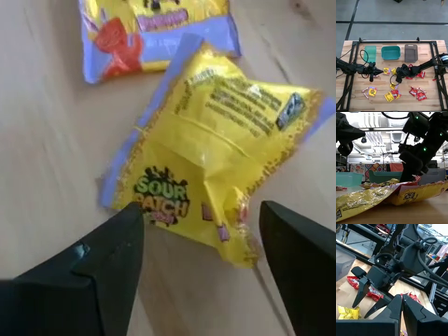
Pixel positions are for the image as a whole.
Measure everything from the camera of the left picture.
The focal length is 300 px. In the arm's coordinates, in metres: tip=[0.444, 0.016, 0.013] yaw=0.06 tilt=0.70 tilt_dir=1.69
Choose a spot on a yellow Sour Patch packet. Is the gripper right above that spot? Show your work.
Yellow Sour Patch packet: at (211, 150)
Where the gripper would land: (210, 218)
Error right in the image ≈ 0.000 m
Error up in the image ≈ 0.019 m
Image right, in the arm's axes = (cos(yaw), sin(yaw)) = (cos(0.06), sin(0.06)) = (0.998, 0.060)
Image up, in the arm's axes = (-sin(yaw), cos(yaw)) = (-0.060, 0.998)
Move = error right * image right + error up * image up = 0.000 * (0.998, 0.060) + 0.019 * (-0.060, 0.998) = (-0.001, 0.019) m
New position = tip + move = (0.444, 0.016) + (-0.001, 0.019) = (0.443, 0.035) m
Length of the move = sqrt((-0.001)^2 + 0.019^2) = 0.019 m
Lined up (within 0.02 m)? 0.019 < 0.02, so yes
